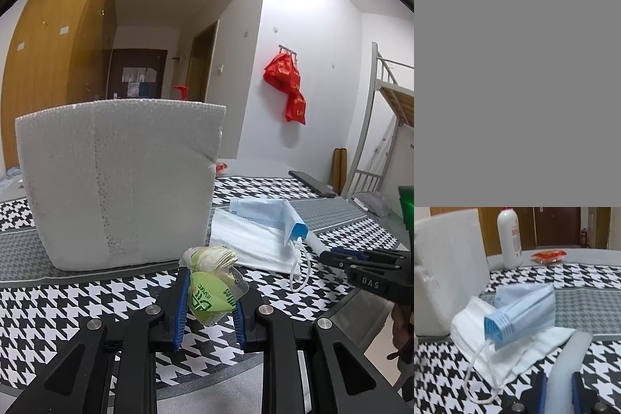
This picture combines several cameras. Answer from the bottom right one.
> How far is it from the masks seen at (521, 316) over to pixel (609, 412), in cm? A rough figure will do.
10
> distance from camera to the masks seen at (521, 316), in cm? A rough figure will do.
14
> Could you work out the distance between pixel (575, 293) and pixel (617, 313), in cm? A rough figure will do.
8
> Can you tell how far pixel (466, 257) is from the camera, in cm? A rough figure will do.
25
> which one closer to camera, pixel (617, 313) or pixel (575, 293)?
pixel (617, 313)
